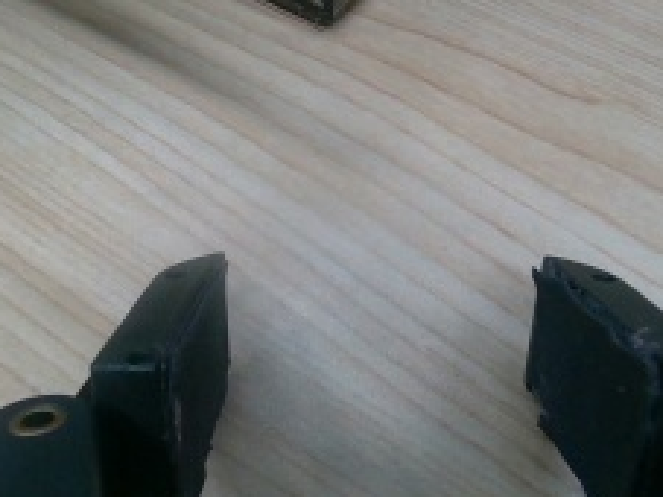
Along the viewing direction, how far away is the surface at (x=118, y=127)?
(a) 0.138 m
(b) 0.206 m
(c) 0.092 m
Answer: a
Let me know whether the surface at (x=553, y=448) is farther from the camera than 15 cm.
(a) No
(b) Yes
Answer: a
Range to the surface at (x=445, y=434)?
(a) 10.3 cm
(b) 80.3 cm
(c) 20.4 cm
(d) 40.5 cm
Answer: a
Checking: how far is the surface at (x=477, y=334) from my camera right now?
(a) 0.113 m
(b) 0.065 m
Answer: a
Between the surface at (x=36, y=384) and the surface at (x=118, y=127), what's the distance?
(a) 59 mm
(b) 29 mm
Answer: a
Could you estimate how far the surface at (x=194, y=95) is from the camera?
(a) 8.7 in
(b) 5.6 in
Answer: b
